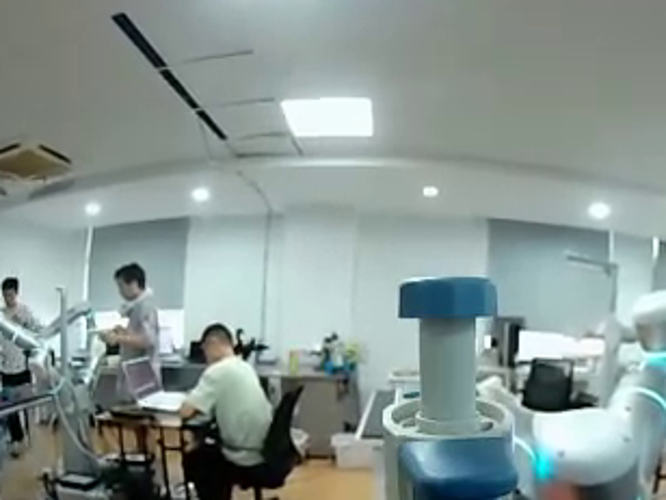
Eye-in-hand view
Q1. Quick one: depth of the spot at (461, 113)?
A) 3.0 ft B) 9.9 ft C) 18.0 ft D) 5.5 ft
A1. B) 9.9 ft

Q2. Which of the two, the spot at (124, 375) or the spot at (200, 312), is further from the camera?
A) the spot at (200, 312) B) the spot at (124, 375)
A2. A) the spot at (200, 312)

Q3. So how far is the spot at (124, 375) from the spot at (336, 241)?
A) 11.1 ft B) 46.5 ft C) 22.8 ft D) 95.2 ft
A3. A) 11.1 ft

